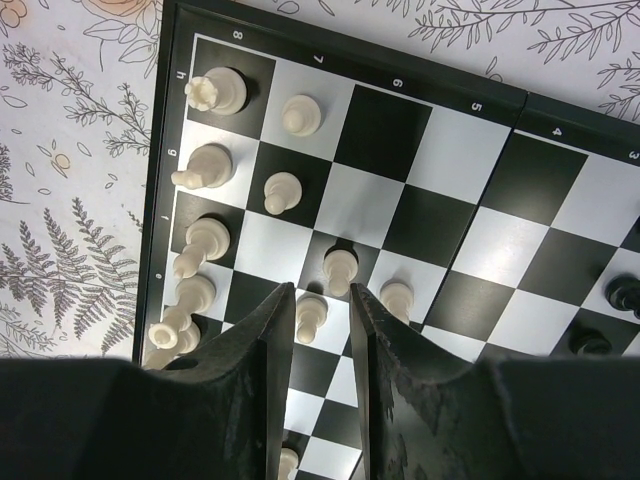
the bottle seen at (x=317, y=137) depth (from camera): bottle not found
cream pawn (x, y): (x=311, y=318)
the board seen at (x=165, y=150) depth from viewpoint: 16.8 cm
